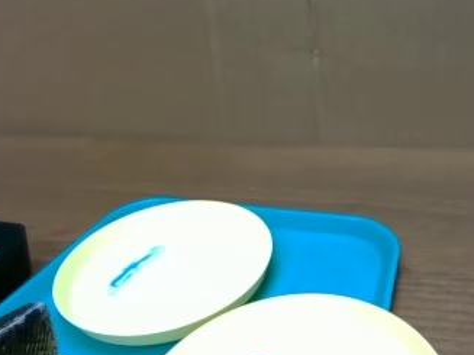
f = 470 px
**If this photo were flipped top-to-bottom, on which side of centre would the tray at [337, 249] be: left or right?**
right

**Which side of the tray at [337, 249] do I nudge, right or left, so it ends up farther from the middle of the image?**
left

